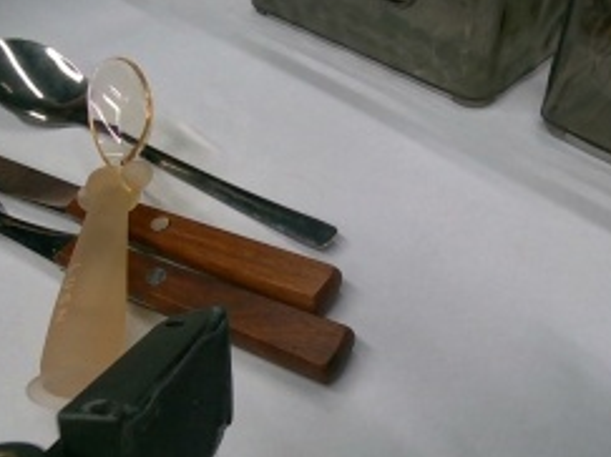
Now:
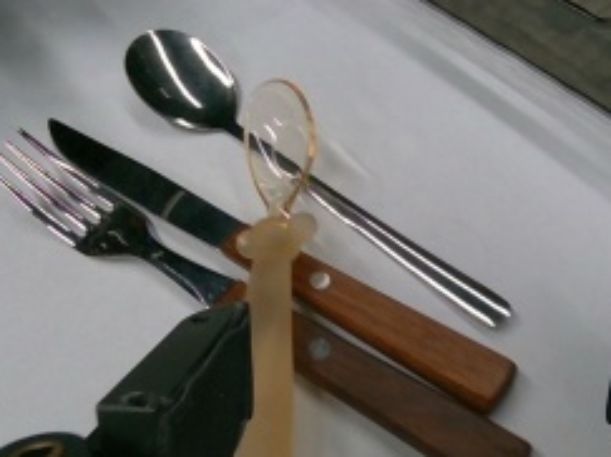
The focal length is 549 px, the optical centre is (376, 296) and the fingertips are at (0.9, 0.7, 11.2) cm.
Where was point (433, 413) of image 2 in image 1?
[261, 313]
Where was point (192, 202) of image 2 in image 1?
[40, 178]
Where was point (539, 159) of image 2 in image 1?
[368, 123]
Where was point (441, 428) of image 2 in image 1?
[268, 323]
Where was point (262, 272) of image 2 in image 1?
[95, 216]
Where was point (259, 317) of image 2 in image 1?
[90, 248]
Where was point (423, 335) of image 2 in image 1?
[254, 254]
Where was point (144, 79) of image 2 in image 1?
out of view
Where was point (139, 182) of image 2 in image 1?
out of view
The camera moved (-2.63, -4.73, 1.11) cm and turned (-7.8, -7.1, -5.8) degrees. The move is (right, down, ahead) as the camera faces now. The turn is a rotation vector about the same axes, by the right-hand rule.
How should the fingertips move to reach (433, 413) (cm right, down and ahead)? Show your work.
Match in image 1: (261, 313)
Lens distortion: small
With the camera's turn undone = (261, 313) rotated by (7.8, 7.1, 5.8) degrees = (333, 230)
Parallax in y = 230 - 413 = -183 px
Pixels from centre = 230 - 296 = -66 px
Depth = (focal length · move down - pixels from centre · move ahead) / parallax = (549 · (-4.73) - (-66) · 1.11) / (-183) = (-2596.77 - (-73.26)) / (-183) = -2523.51 / (-183) = 13.8 cm
Right of the camera = (x - centre x) · depth / focal length = (433 - 376) · 13.8 / 549 = 1.4 cm
Down from the camera = (y - centre y) · depth / focal length = (413 - 296) · 13.8 / 549 = 2.9 cm
Offset = (right, down, depth) - fingertips = (1.4, 2.9, 13.8) - (0.9, 0.7, 11.2) = (0.5, 2.2, 2.6) cm
Would the fingertips close on that exact spot? no
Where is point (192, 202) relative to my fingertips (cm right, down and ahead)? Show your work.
Match in image 1: (40, 178)
Lens distortion: small
With the camera's turn undone = (40, 178) rotated by (7.8, 7.1, 5.8) degrees = (132, 78)
Parallax in y = 78 - 202 = -124 px
Pixels from centre = 78 - 296 = -218 px
Depth = (focal length · move down - pixels from centre · move ahead) / parallax = (549 · (-4.73) - (-218) · 1.11) / (-124) = (-2596.77 - (-241.98)) / (-124) = -2354.79 / (-124) = 19.0 cm
Right of the camera = (x - centre x) · depth / focal length = (192 - 376) · 19.0 / 549 = -6.4 cm
Down from the camera = (y - centre y) · depth / focal length = (202 - 296) · 19.0 / 549 = -3.3 cm
Offset = (right, down, depth) - fingertips = (-6.4, -3.3, 19.0) - (0.9, 0.7, 11.2) = (-7.3, -4.0, 7.8) cm
Would the fingertips close on that exact spot? no
